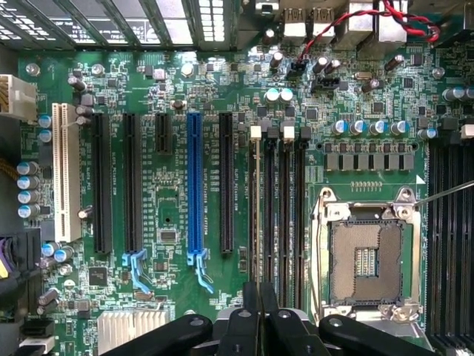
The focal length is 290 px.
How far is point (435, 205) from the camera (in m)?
0.20
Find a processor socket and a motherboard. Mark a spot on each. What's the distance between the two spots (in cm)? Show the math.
Processor socket: pixel (366, 256), depth ≈ 20.1 cm
Motherboard: pixel (170, 207), depth ≈ 19.8 cm
Gap in the image plane ≈ 13.9 cm
Depth gap = 20.1 - 19.8 = 0.3 cm
Distance = √(gap in the image plane² + depth gap²) = √(13.9² + 0.3²) = 13.9 cm
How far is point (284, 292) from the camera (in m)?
0.20
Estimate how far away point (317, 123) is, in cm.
19.9
